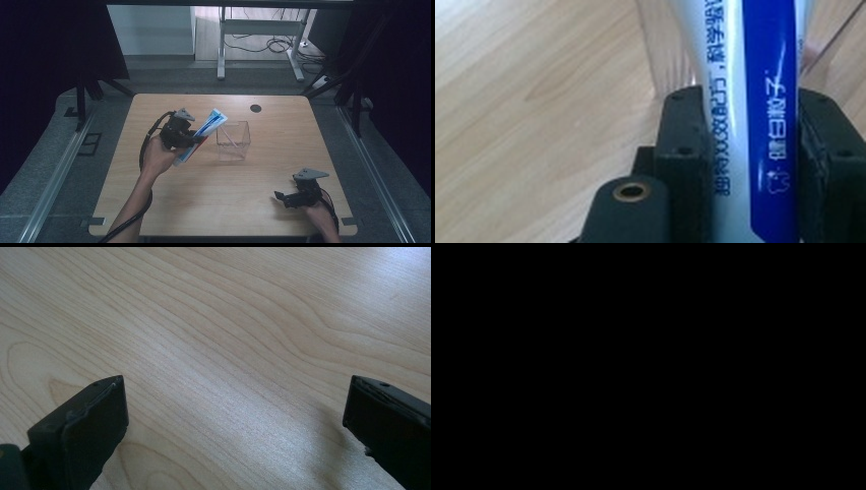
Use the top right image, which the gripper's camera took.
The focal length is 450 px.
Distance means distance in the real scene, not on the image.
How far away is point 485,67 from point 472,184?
0.270ft

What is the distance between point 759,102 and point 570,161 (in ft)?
0.683

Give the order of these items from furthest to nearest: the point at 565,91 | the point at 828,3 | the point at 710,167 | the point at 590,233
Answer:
the point at 565,91
the point at 828,3
the point at 710,167
the point at 590,233

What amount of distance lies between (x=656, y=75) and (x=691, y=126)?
0.179 metres

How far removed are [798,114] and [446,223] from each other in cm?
23.7

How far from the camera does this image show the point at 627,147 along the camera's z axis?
0.284m

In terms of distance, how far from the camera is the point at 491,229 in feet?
0.878

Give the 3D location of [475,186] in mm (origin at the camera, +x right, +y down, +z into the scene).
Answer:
(-101, 39, 280)

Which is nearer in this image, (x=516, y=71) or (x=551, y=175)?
(x=551, y=175)

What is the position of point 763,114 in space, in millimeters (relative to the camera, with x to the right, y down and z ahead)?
(23, -1, 89)

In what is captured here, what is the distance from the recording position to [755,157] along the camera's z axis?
0.088 meters

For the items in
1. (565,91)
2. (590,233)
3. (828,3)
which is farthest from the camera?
(565,91)

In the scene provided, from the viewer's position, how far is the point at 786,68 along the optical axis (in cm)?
8.8

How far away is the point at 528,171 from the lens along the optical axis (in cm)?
28.2

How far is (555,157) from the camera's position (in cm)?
28.4

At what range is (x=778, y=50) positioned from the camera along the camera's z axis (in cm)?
8.8

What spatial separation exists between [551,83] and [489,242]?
106 millimetres

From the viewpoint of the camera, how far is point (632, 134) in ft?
0.943

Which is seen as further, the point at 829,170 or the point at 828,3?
the point at 828,3

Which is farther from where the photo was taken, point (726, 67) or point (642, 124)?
point (642, 124)

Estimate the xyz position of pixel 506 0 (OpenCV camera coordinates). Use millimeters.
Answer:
(-102, -87, 343)

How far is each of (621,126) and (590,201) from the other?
0.051 metres

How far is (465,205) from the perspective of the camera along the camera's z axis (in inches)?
10.85
